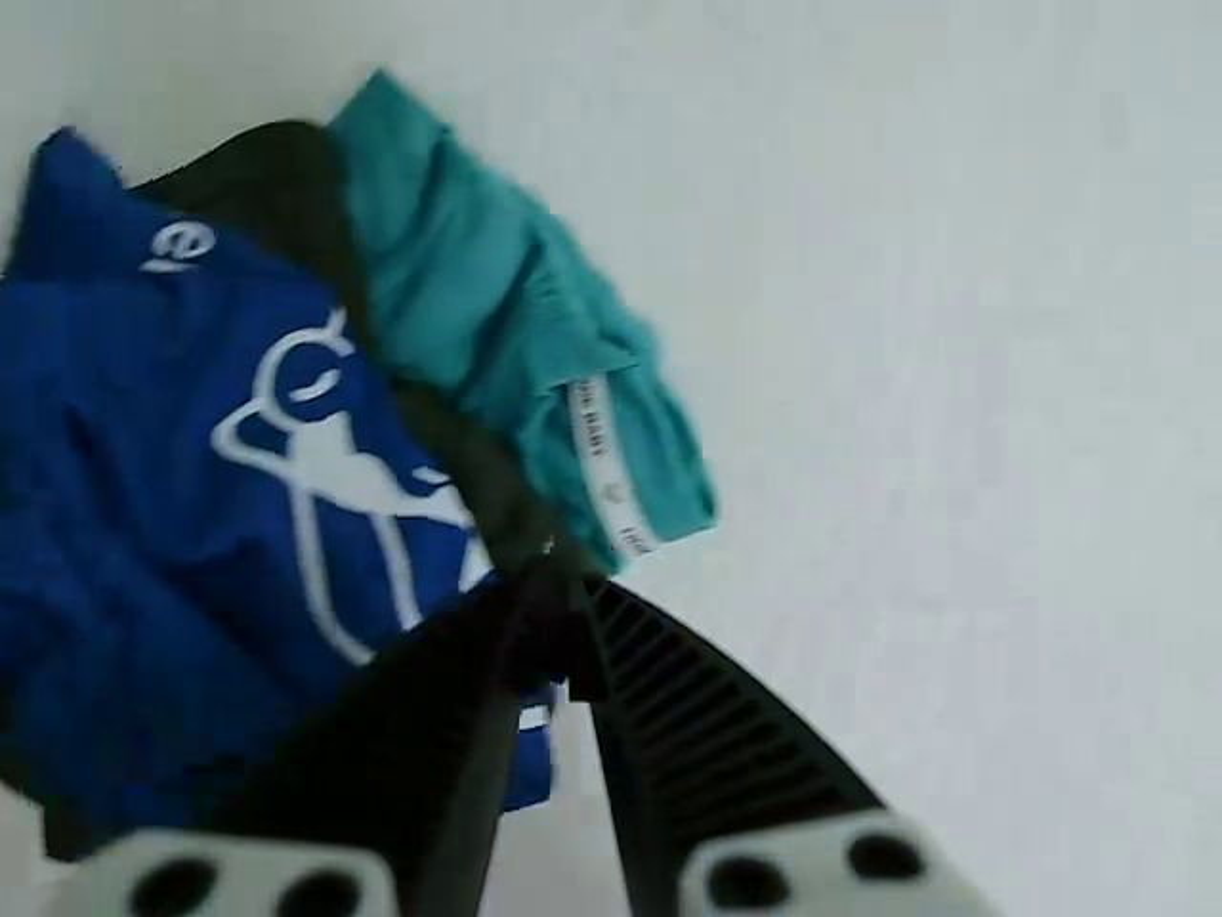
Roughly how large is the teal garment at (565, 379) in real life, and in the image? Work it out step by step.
Real size ~ 13.6 cm
Edges: (348, 180), (713, 514)
Size in the image = sqrt((713 - 348)**2 + (514 - 180)**2) = 495 px
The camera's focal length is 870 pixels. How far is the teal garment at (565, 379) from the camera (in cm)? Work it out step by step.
Depth = focal length * real size / size in the image = 870 * 13.6 / 495 = 23.9 cm
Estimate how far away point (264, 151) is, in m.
0.234
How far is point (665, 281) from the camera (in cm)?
24.7
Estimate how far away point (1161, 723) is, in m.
0.248
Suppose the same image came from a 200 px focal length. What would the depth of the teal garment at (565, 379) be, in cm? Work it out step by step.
Depth = focal length * real size / size in the image = 200 * 13.6 / 495 = 5.5 cm
